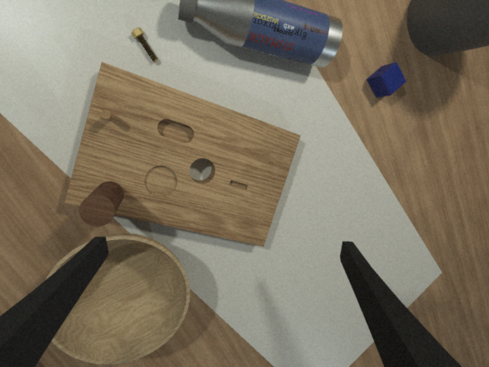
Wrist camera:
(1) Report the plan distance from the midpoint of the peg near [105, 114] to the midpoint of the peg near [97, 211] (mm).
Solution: 74
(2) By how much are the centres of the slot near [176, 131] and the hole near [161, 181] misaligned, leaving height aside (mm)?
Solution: 52
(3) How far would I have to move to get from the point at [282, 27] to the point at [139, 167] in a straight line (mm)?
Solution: 189
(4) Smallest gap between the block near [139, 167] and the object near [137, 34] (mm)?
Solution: 19
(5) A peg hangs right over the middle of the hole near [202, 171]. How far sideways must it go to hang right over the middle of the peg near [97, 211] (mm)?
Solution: 91
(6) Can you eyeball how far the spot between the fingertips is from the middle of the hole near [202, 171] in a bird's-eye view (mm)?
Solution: 18
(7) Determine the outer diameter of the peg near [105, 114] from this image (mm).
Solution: 7
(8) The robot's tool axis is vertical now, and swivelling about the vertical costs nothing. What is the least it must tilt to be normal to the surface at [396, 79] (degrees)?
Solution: 0
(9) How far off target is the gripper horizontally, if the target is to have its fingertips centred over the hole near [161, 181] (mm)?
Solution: 26
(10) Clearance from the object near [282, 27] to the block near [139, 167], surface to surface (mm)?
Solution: 58
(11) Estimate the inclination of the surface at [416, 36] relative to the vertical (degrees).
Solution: 5
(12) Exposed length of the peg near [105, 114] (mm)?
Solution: 23
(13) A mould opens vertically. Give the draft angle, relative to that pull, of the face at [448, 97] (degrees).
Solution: 90
